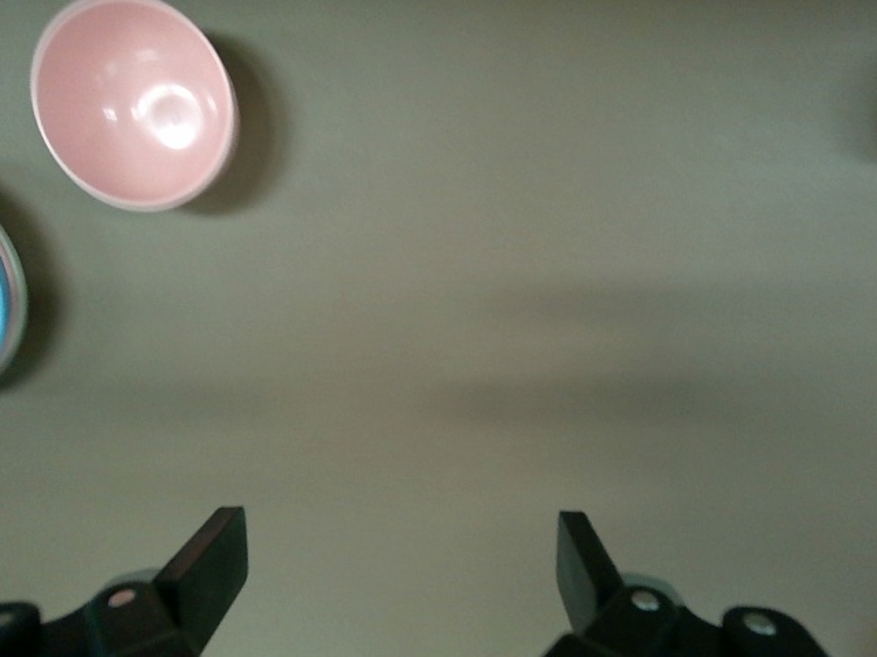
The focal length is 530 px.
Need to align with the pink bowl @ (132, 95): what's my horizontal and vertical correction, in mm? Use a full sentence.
The alignment correction needed for the pink bowl in the end effector's frame is 218 mm to the left and 208 mm up.
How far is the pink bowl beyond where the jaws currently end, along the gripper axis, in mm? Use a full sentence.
Measured along the approach axis, the fingertips are short of the pink bowl by 256 mm.
